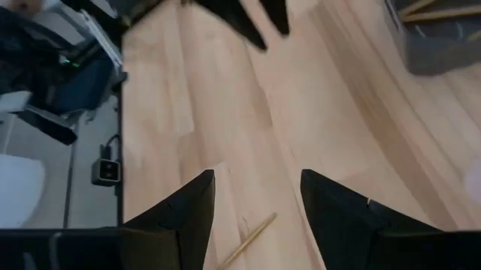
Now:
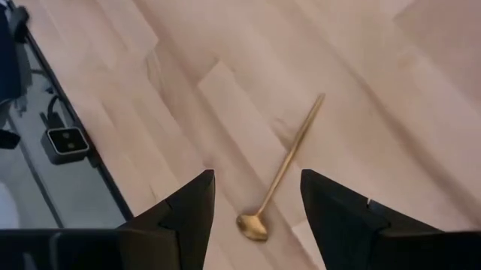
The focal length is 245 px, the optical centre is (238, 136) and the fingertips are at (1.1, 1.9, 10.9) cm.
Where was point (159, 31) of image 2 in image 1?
[196, 125]
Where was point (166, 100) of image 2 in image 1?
[181, 171]
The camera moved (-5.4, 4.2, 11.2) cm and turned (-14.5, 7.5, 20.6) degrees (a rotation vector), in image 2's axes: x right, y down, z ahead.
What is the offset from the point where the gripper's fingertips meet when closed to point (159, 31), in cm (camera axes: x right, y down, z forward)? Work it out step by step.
In image 1: (196, 125)
Lens distortion: small
With the camera's turn undone = (196, 125) rotated by (14.5, -7.5, -20.6) degrees = (148, 84)
Parallax in y = 84 - 31 = 53 px
Pixels from centre = 84 - 136 = -52 px
Depth = (focal length * move down - pixels from centre * move ahead) / parallax = (245 * 4.2 - (-52) * 11.2) / 53 = (1029 - (-582.4)) / 53 = 1611.4 / 53 = 30.4 cm
Right of the camera ≈ -9.8 cm
Down from the camera ≈ -13.2 cm
From the fingertips = (right, down, depth) - fingertips = (-9.8, -13.2, 30.4) - (1.1, 1.9, 10.9) = (-10.9, -15.1, 19.5) cm
If I closed now, would that point be between the fingertips? no
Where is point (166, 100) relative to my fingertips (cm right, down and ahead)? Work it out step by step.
In image 1: (181, 171)
Lens distortion: small
With the camera's turn undone = (181, 171) rotated by (14.5, -7.5, -20.6) degrees = (153, 134)
Parallax in y = 134 - 100 = 34 px
Pixels from centre = 134 - 136 = -2 px
Depth = (focal length * move down - pixels from centre * move ahead) / parallax = (245 * 4.2 - (-2) * 11.2) / 34 = (1029 - (-22.4)) / 34 = 1051.4 / 34 = 30.9 cm
Right of the camera = (x - centre x) * depth / focal length = (166 - 238) * 30.9 / 245 = -9.1 cm
Down from the camera = (y - centre y) * depth / focal length = (100 - 136) * 30.9 / 245 = -4.5 cm
From the fingertips = (right, down, depth) - fingertips = (-9.1, -4.5, 30.9) - (1.1, 1.9, 10.9) = (-10.2, -6.4, 20.0) cm
If I closed now, would that point be between the fingertips? no
